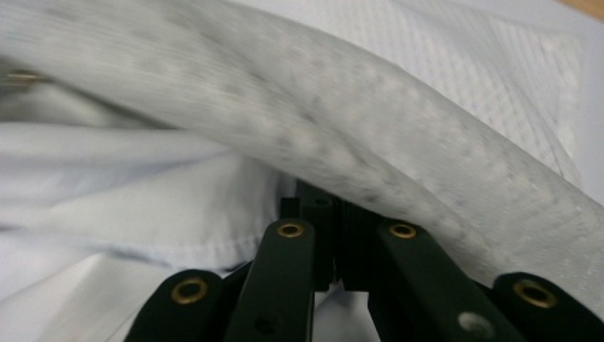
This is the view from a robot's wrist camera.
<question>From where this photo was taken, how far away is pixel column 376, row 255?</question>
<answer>0.077 metres.</answer>
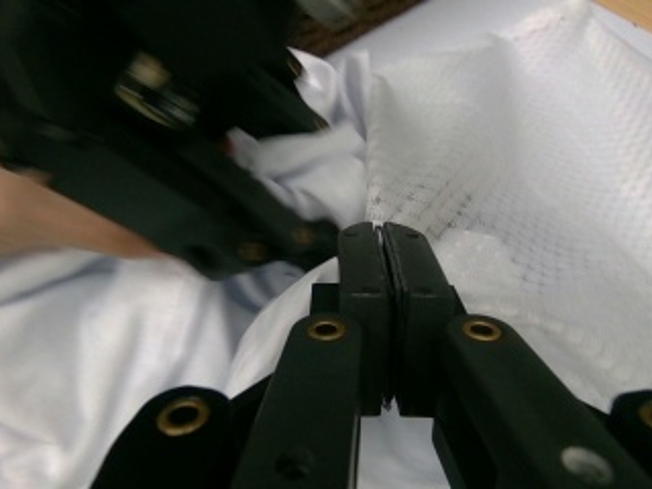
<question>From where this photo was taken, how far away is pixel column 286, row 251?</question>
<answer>0.132 metres.</answer>
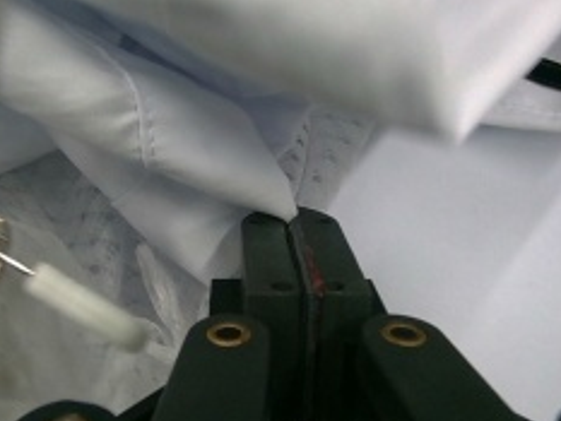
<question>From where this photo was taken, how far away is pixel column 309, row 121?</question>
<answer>0.115 metres.</answer>
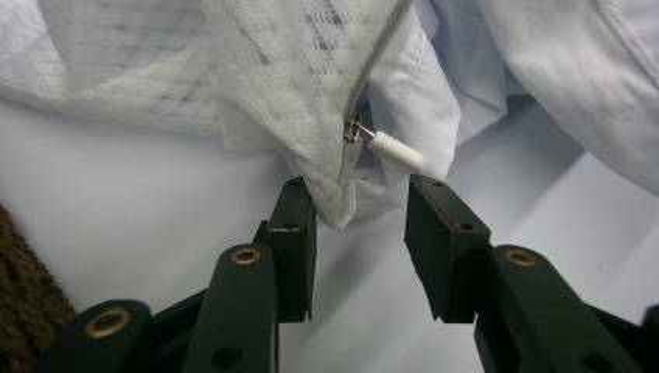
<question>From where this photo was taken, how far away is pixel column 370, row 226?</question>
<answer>0.136 metres.</answer>
